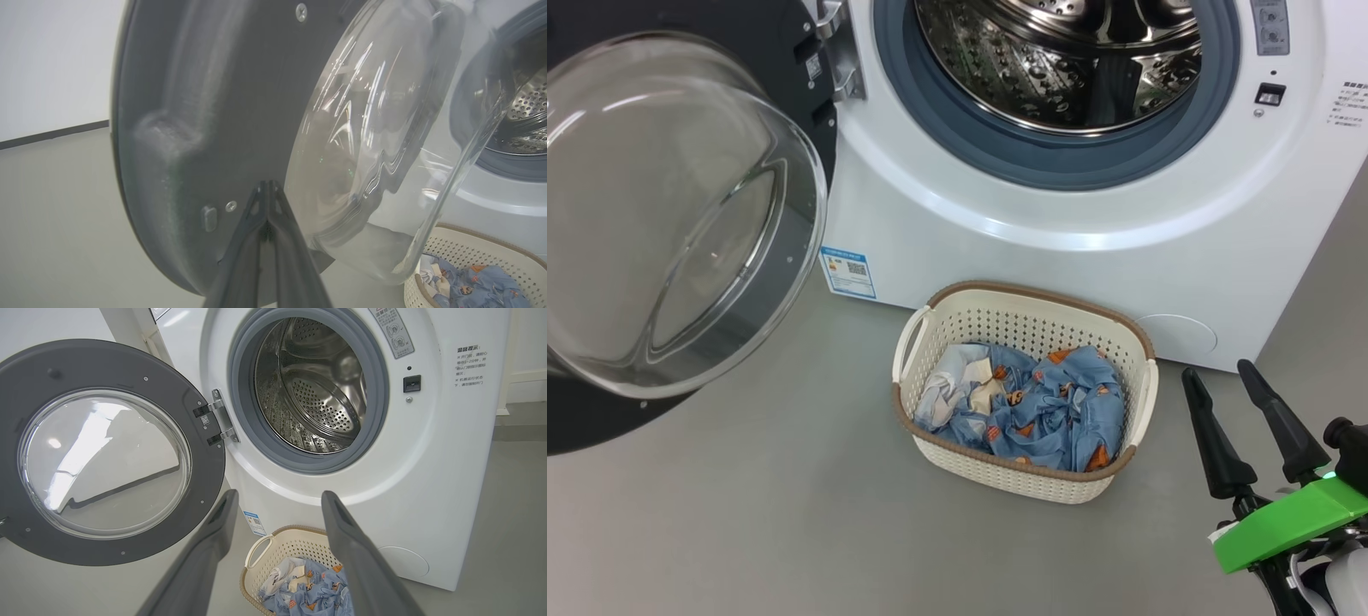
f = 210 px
point x=61, y=52 depth (from camera) ... 992 millimeters.
real distance point x=61, y=52 to point x=498, y=177 ... 1711 millimeters.
point x=66, y=196 farther than point x=498, y=177 by ... 401 millimeters.
camera depth of point x=78, y=57 ... 1031 millimeters.
depth of point x=505, y=153 ... 390 millimeters.
depth reading for point x=97, y=271 ... 566 millimeters.
distance point x=346, y=282 to point x=66, y=196 ... 1059 millimeters.
d(point x=78, y=57, point x=97, y=271) ... 1061 millimeters.
